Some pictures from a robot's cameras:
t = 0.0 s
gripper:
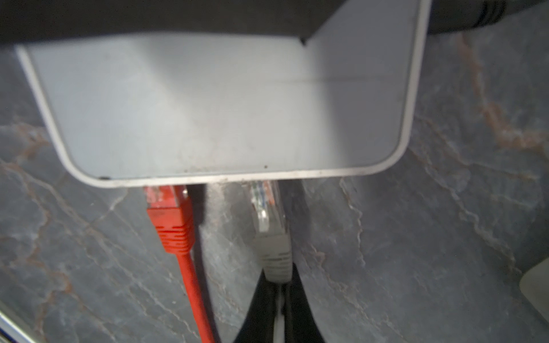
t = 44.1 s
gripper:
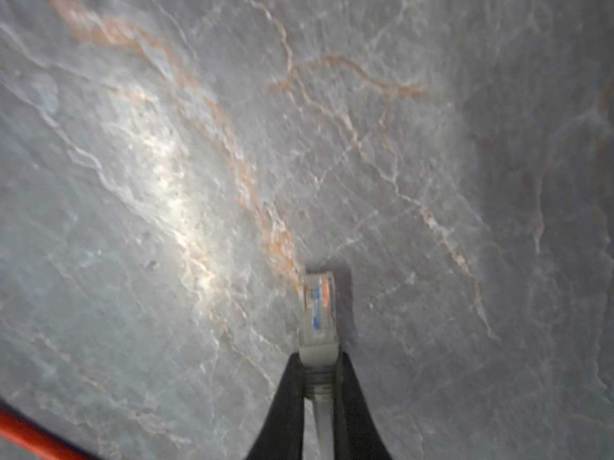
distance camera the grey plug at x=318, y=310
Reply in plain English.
From the lens, the grey plug at x=318, y=310 is about 8.4 cm away.
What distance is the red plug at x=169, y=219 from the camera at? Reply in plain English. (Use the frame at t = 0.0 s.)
Measured from the camera, the red plug at x=169, y=219 is 7.7 cm away.
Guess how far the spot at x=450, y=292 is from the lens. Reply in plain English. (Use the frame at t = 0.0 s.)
Along the camera's viewing axis, the spot at x=450, y=292 is 10.4 cm out.
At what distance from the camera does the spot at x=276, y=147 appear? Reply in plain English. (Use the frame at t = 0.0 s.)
The spot at x=276, y=147 sits 6.1 cm from the camera.
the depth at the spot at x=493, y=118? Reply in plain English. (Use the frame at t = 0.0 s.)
The z-distance from the camera to the spot at x=493, y=118 is 7.6 cm.
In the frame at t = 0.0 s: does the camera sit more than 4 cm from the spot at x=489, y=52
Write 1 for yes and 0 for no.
1
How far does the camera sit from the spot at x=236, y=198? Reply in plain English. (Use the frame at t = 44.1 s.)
By my estimate, the spot at x=236, y=198 is 8.4 cm from the camera.
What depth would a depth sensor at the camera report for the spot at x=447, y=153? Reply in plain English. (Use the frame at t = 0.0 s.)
The distance from the camera to the spot at x=447, y=153 comes out to 8.0 cm.
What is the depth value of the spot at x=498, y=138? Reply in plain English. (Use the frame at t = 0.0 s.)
Along the camera's viewing axis, the spot at x=498, y=138 is 7.8 cm out.
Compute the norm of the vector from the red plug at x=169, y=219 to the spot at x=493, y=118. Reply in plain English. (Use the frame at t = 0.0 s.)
Straight-line distance, the red plug at x=169, y=219 to the spot at x=493, y=118: 13.4 cm.
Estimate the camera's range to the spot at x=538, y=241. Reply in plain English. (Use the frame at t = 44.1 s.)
The depth of the spot at x=538, y=241 is 8.2 cm.
